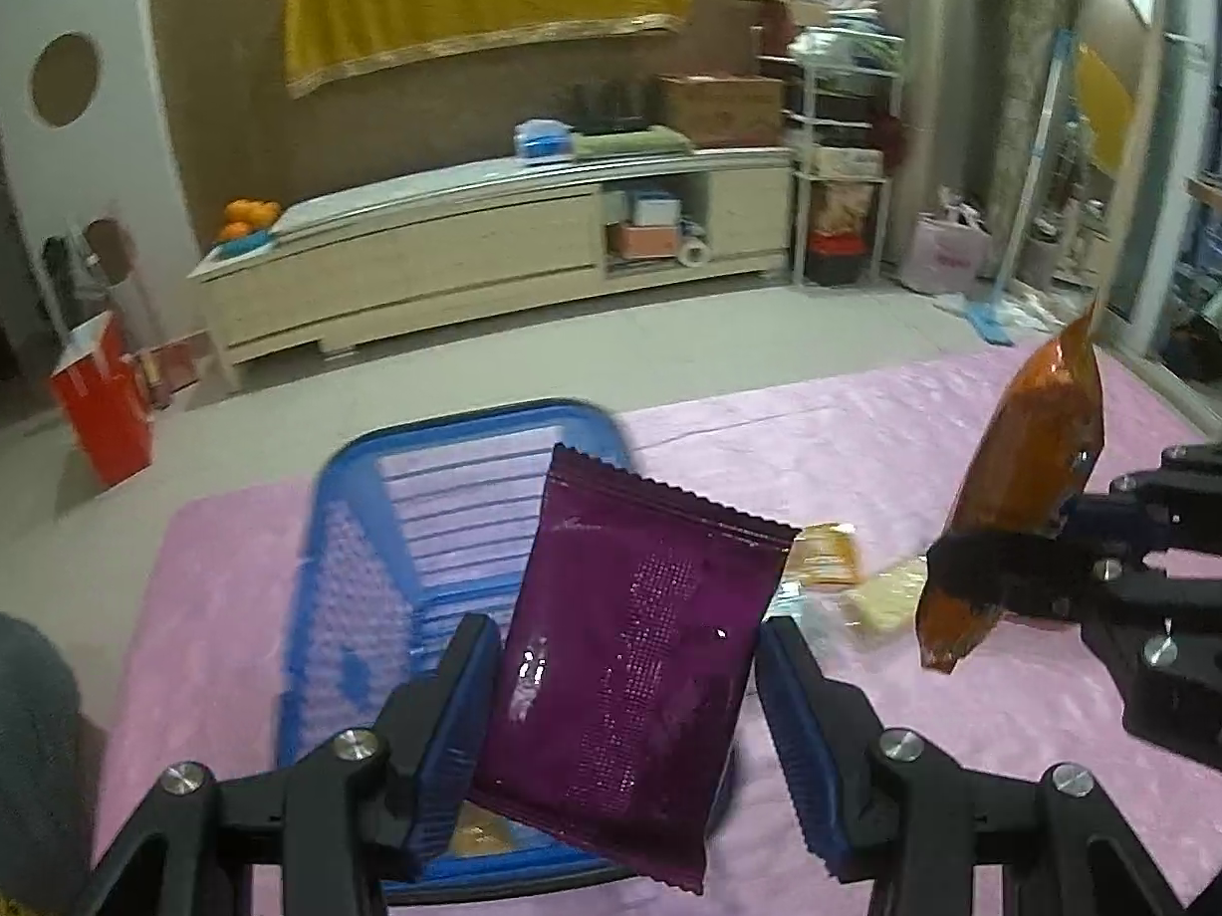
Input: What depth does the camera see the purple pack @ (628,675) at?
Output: The distance from the camera to the purple pack @ (628,675) is 10.9 cm.
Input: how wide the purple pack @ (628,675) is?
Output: The purple pack @ (628,675) is approximately 4.7 cm in width.
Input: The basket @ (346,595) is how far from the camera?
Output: The scene depth at the basket @ (346,595) is 30.9 cm.
